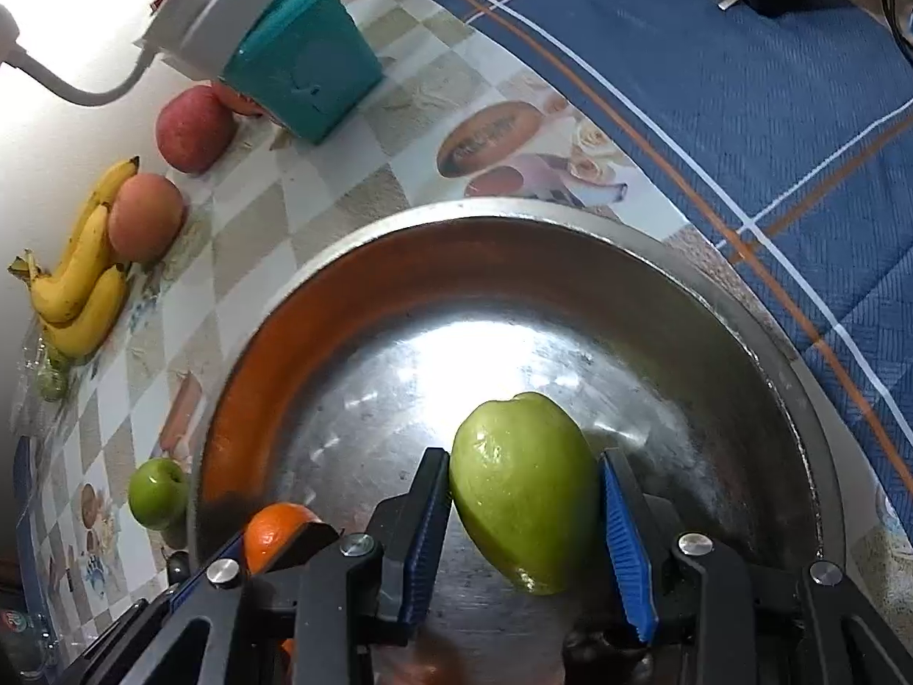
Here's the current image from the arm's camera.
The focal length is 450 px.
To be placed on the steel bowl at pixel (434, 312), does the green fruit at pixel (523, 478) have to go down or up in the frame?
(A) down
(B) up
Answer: (B) up
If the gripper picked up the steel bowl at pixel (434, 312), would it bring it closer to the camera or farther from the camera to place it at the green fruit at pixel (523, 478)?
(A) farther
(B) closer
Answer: (B) closer
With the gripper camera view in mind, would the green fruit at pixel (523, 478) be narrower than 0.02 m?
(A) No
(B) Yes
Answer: (A) No
